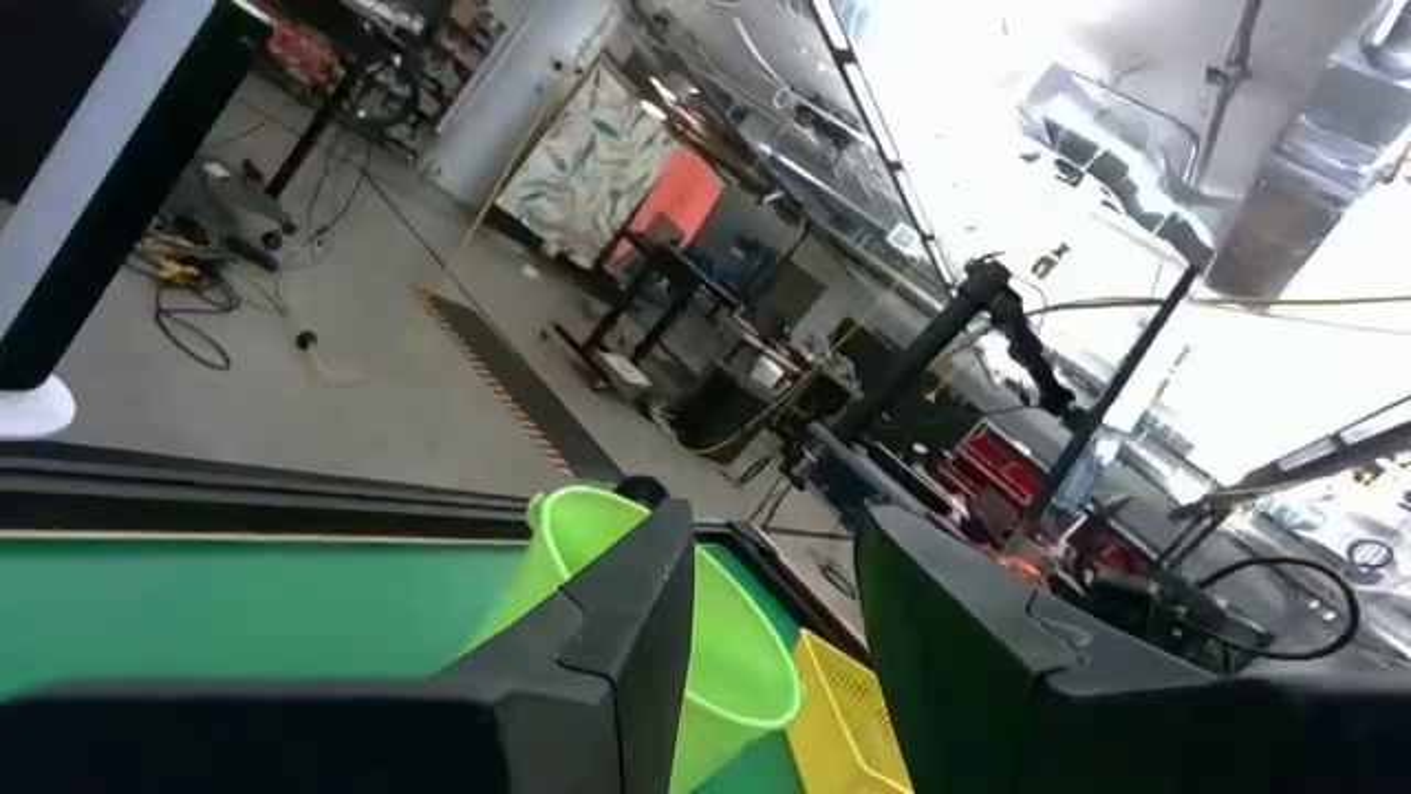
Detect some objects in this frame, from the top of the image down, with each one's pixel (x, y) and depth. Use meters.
leaf patterned fabric: [598, 159]; 5.680 m
orange board: [686, 190]; 5.465 m
coiled black cable: [212, 294]; 2.402 m
black trash bin: [717, 417]; 4.921 m
green bucket: [744, 684]; 0.356 m
yellow plastic basket: [841, 739]; 0.479 m

